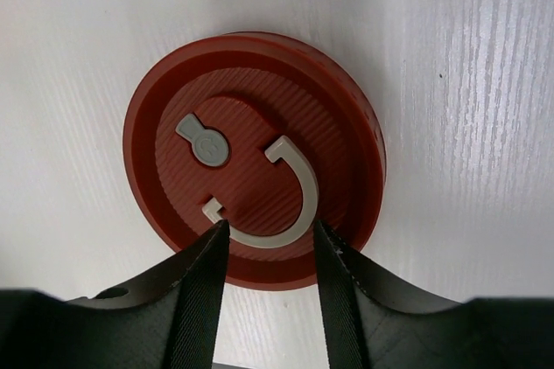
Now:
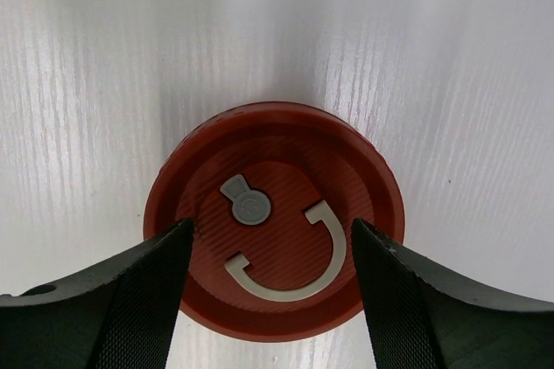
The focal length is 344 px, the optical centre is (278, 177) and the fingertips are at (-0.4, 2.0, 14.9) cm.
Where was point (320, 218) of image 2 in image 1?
[280, 155]
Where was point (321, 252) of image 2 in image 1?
[290, 194]
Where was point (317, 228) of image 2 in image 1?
[279, 167]
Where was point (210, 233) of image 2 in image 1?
[180, 174]
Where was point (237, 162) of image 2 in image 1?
[187, 101]
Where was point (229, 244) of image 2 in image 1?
[199, 186]
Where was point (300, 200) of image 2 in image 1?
[252, 137]
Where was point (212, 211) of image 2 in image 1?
[176, 152]
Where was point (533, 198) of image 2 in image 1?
out of view
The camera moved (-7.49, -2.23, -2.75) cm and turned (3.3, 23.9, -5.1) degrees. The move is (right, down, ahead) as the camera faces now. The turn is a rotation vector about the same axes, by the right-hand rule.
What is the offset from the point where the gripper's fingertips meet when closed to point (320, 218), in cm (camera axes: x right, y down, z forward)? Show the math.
Same point in image 1: (280, 155)
Lens distortion: small
With the camera's turn undone = (280, 155) rotated by (-3.3, -23.9, 5.1) degrees = (130, 167)
Parallax in x = 130 − 320 = -190 px
Pixels from centre = 130 − 278 = -148 px
Depth = (focal length × move right − pixels from centre × move ahead) ÷ parallax = (344 × (-7.49) − (-148) × (-2.75)) ÷ (-190) = (-2576.56 − 407) ÷ (-190) = -2983.56 ÷ (-190) = 15.7 cm
Right of the camera = (x − centre x) × depth ÷ focal length = (320 − 278) × 15.7 ÷ 344 = 1.9 cm
Down from the camera = (y − centre y) × depth ÷ focal length = (218 − 177) × 15.7 ÷ 344 = 1.9 cm
From the fingertips = (right, down, depth) − fingertips = (1.9, 1.9, 15.7) − (-0.4, 2.0, 14.9) = (2.3, -0.1, 0.8) cm
Between the fingers? maybe
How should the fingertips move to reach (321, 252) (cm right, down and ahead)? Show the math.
Same point in image 1: (290, 194)
Lens distortion: small
With the camera's turn undone = (290, 194) rotated by (-3.3, -23.9, 5.1) degrees = (137, 211)
Parallax in x = 137 − 321 = -184 px
Pixels from centre = 137 − 278 = -141 px
Depth = (focal length × move right − pixels from centre × move ahead) ÷ parallax = (344 × (-7.49) − (-141) × (-2.75)) ÷ (-184) = (-2576.56 − 387.75) ÷ (-184) = -2964.31 ÷ (-184) = 16.1 cm
Right of the camera = (x − centre x) × depth ÷ focal length = (321 − 278) × 16.1 ÷ 344 = 2.0 cm
Down from the camera = (y − centre y) × depth ÷ focal length = (252 − 177) × 16.1 ÷ 344 = 3.5 cm
From the fingertips = (right, down, depth) − fingertips = (2.0, 3.5, 16.1) − (-0.4, 2.0, 14.9) = (2.4, 1.5, 1.2) cm
Between the fingers? no
